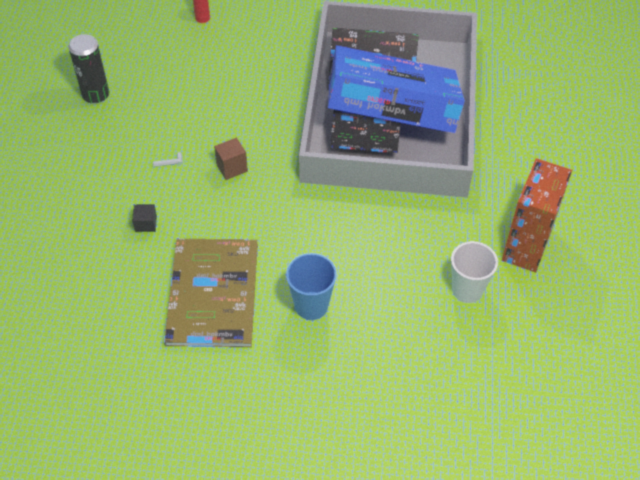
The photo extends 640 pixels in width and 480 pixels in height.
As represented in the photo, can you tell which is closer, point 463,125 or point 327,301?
point 327,301

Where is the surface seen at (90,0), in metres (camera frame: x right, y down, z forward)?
(-0.476, -0.497, 2.014)

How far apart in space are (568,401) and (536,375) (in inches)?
2.45

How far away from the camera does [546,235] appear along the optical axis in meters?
1.541

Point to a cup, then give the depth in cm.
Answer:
(311, 280), 157.6 cm

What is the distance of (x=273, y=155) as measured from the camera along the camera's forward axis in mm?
1773

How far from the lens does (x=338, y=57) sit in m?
1.721

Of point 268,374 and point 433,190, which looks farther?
point 433,190

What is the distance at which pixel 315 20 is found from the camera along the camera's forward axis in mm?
1983

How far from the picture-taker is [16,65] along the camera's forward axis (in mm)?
1903

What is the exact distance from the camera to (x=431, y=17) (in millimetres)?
1898

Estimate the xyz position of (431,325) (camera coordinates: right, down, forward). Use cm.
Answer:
(18.0, 13.8, 156.7)

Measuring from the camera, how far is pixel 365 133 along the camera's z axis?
1.715 m

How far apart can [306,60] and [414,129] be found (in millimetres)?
273

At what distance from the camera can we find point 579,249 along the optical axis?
1.656 metres

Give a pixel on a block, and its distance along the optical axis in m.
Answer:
(144, 218), 1.643 m

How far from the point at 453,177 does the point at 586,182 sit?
0.837 feet

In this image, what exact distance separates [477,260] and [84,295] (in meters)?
0.647

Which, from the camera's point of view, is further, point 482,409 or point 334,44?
point 334,44
